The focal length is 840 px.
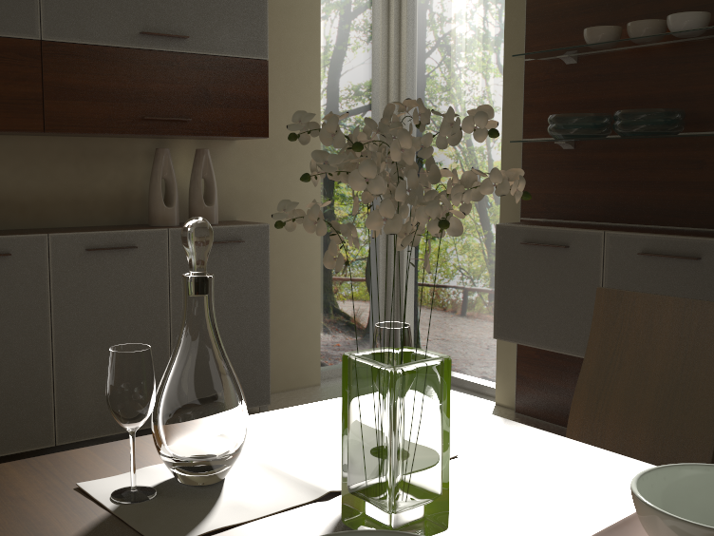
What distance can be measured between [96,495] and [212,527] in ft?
0.75

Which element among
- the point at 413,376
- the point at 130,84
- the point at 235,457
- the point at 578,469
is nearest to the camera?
the point at 413,376

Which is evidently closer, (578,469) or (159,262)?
(578,469)

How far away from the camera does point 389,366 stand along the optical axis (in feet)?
3.63

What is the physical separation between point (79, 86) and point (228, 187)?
3.63 ft

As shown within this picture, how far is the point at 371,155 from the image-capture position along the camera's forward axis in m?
1.12

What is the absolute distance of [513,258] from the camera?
4.05 m

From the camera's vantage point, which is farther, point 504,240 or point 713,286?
point 504,240

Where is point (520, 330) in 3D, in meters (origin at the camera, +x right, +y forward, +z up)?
(0.78, 4.05, -0.30)

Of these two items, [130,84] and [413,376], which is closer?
[413,376]

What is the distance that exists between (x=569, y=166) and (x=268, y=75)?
157 cm

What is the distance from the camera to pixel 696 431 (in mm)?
1791

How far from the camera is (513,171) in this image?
1.16 metres

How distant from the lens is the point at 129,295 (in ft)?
12.8

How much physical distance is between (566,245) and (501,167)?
0.90m

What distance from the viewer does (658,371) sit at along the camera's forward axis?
190 centimetres

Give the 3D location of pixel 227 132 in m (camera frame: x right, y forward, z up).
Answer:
(-0.65, 4.16, 0.67)

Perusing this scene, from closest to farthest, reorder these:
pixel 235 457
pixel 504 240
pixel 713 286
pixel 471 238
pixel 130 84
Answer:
pixel 235 457, pixel 713 286, pixel 130 84, pixel 504 240, pixel 471 238

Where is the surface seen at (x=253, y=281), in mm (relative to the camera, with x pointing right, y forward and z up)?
(-534, 4338, -71)

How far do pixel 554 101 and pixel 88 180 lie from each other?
7.67 ft

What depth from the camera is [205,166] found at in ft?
14.0

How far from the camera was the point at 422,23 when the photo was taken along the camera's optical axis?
16.9 feet

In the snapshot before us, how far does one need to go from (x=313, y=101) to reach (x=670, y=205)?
6.83 feet
